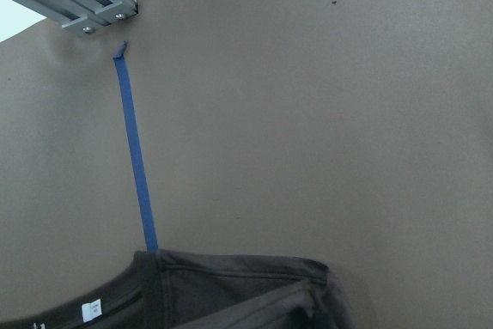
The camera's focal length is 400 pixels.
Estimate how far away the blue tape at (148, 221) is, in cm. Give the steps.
True span ≈ 17.4 cm
Edge pixels: (119, 47), (150, 251)
Apparent span = √((150 − 119)² + (251 − 47)²) = 206 px
Depth = focal length × true span ÷ apparent span = 400 × 17.4 ÷ 206 = 33.8 cm
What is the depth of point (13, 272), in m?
0.34
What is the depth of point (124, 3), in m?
0.32
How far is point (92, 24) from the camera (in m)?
0.34
